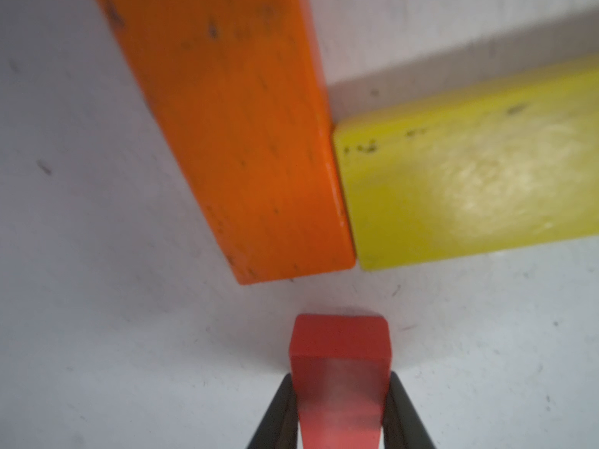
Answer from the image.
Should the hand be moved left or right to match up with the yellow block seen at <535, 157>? Right
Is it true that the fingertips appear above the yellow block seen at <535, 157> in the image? No
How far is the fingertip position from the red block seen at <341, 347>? 1.2 in
